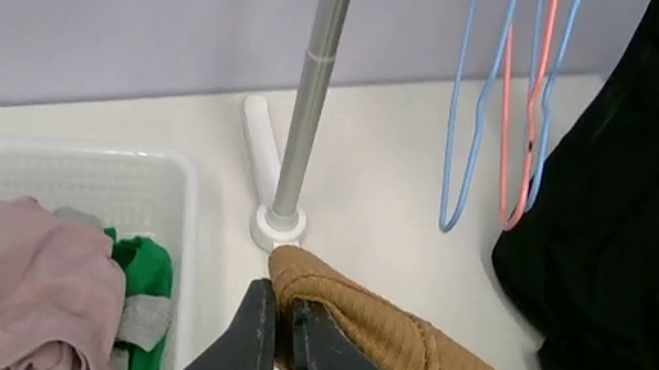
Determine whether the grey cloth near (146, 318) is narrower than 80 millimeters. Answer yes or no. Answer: yes
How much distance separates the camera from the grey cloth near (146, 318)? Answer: roughly 485 millimeters
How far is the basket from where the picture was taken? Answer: roughly 589 millimeters
